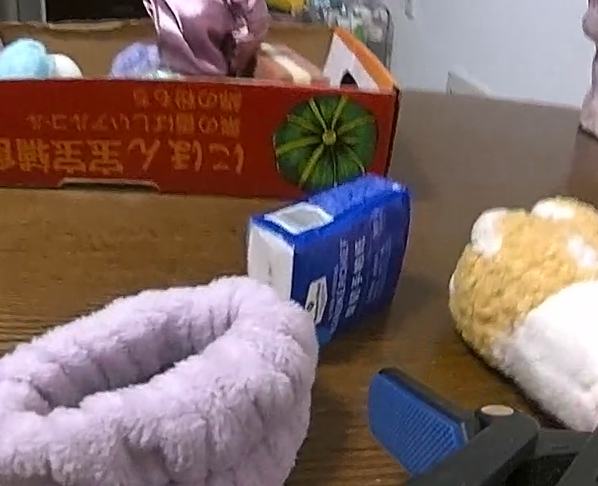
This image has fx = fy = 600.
- What distance is the red box @ x=129, y=144 from the camera at?
- 32.4cm
- In this image, is the hamster toy @ x=568, y=320 over 30cm away from the camera? Answer yes or no.
- no
- How much distance lies between the desk @ x=17, y=280 and the hamster toy @ x=568, y=320, point to point?
- 23.2cm
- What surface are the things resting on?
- A brown wooden table.
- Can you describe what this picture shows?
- A fluffy pale purple band, a blue packet, a tan and white plush toy and an open red box of assorted things sit on a brown table, with part of a gripper at the lower right.
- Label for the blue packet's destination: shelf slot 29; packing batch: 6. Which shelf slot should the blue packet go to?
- The blue packet should go to shelf slot 29.
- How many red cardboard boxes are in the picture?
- There is one red cardboard box.
- Quick one: depth of the desk @ x=17, y=280?
- 25.1cm
